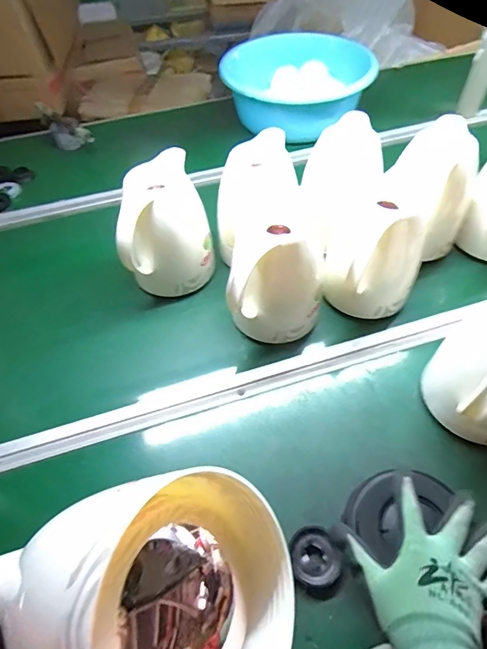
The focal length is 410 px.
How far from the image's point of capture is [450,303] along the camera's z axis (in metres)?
0.860

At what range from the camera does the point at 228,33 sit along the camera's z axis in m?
2.396

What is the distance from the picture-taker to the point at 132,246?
649mm

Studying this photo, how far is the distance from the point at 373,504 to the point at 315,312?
29.7 cm

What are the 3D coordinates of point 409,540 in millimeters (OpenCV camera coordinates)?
(157, 205, 390)

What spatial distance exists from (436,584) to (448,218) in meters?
0.598

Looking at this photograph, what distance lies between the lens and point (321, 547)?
50.6cm

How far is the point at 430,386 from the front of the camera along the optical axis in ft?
2.002

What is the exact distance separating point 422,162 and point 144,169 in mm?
445

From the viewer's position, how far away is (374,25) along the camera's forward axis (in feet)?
4.596

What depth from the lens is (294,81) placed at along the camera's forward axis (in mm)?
1145

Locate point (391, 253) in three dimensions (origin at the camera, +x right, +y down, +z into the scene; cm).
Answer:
(22.0, -10.6, 61.4)

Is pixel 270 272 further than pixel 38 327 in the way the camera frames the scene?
No

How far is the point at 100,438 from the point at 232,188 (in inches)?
18.14

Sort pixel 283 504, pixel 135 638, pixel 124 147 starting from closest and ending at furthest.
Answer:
1. pixel 135 638
2. pixel 283 504
3. pixel 124 147

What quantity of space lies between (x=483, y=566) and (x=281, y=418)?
30.5 cm

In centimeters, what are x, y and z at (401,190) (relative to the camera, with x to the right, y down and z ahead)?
(24.5, -20.7, 63.7)

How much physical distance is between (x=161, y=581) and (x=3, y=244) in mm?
785

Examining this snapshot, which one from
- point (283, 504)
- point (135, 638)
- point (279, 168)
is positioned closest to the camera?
point (135, 638)

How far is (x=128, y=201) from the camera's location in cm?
61.8

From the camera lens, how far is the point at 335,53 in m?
1.128

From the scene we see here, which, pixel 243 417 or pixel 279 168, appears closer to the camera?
pixel 243 417

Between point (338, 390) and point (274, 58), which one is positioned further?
point (274, 58)
